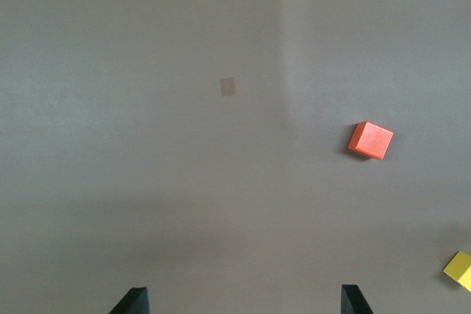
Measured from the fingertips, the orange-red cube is 41.9 cm away.
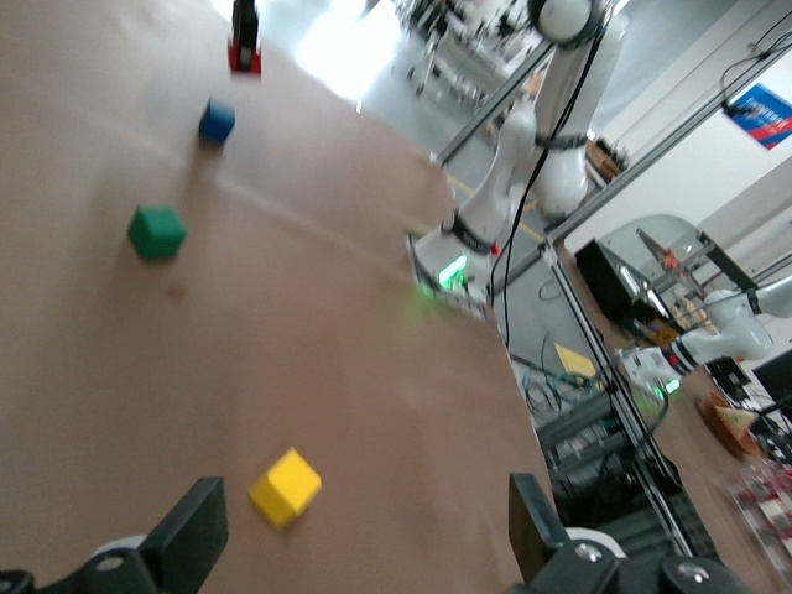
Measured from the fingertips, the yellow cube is 39.9 cm away.
